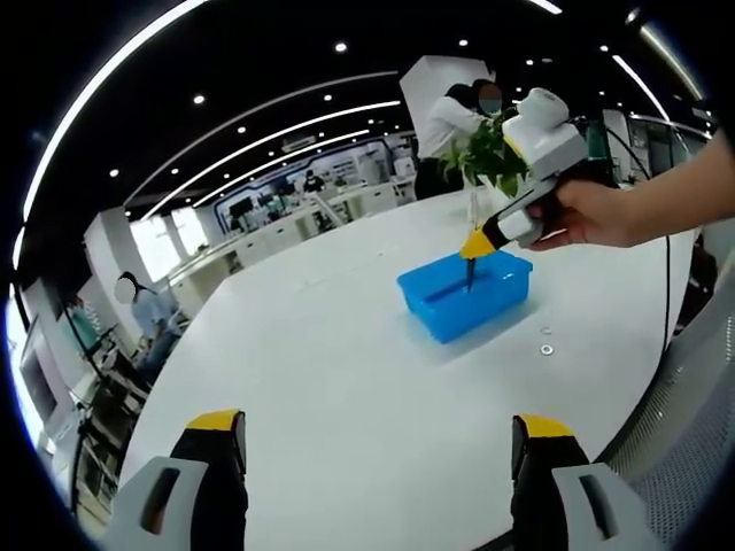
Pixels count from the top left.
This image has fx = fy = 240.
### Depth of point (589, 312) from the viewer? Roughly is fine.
0.24 m

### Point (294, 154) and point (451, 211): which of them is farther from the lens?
point (294, 154)

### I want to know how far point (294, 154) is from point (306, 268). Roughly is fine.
4.90 m

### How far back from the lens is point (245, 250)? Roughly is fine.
2.39 m

